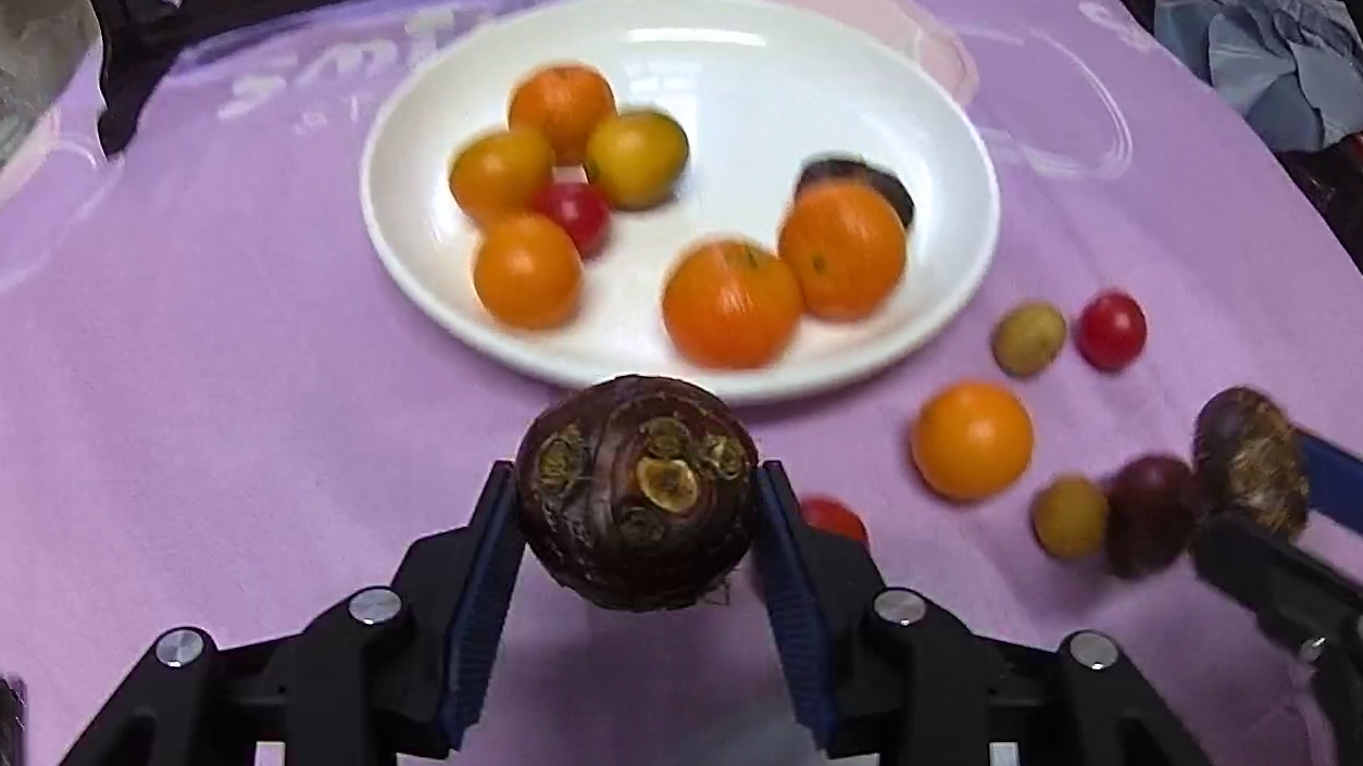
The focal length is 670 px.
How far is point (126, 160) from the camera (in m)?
0.313
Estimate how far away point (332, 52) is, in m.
0.358
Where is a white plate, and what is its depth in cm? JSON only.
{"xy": [955, 143], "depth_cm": 26.0}
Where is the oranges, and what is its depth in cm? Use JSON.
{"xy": [729, 303], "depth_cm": 19.3}
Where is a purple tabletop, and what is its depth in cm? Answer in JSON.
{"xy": [153, 385], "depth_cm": 21.5}
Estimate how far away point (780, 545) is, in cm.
9.7
